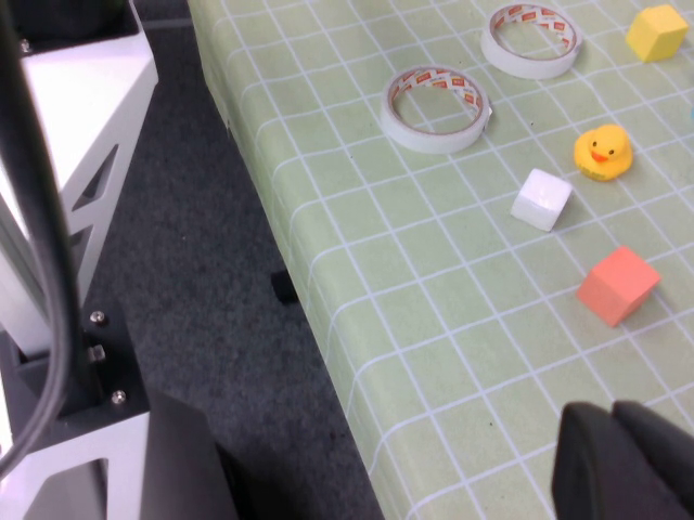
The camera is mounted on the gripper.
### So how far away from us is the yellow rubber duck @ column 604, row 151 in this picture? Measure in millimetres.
about 529 mm

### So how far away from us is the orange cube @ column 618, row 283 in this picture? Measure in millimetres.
about 459 mm

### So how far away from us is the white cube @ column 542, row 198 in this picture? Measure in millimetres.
about 507 mm

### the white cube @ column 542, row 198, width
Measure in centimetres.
about 3.4 cm

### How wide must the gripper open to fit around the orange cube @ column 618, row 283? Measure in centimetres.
about 5.1 cm

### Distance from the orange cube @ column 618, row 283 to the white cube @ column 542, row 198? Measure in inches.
about 3.5 in

